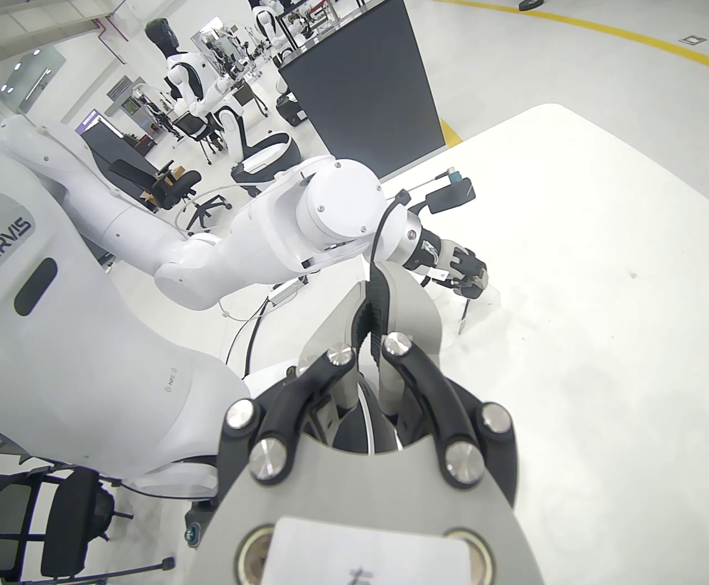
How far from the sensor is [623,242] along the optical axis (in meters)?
0.411

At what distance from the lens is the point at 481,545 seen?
0.047m

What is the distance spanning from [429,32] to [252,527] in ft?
15.866

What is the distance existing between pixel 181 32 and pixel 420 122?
5158mm

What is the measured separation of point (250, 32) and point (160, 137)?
2.684 metres

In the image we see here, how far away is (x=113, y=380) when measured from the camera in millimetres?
330

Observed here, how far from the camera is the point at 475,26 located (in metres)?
2.919

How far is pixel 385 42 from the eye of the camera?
1383 mm

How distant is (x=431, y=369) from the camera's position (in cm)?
8.1

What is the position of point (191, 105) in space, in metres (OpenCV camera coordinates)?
(-1.314, -1.315, 1.915)

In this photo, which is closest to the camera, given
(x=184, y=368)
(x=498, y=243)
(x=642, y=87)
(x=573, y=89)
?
(x=184, y=368)

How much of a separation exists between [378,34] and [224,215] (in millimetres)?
2430

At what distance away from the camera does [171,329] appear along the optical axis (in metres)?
2.219

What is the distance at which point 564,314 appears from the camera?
1.293 feet

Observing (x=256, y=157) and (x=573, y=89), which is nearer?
(x=573, y=89)

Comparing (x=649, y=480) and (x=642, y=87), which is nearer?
(x=649, y=480)

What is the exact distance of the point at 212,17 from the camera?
402.4cm

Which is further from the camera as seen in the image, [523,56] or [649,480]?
[523,56]

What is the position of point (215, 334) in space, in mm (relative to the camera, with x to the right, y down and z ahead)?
(-1103, 405, 1924)

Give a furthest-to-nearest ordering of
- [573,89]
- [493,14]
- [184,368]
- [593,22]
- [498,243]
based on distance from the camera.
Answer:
[493,14] > [593,22] > [573,89] > [498,243] > [184,368]

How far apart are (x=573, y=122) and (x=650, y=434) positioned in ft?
2.057

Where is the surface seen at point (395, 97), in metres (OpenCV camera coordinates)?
(0.189, -1.110, 1.615)

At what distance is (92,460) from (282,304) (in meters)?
1.480
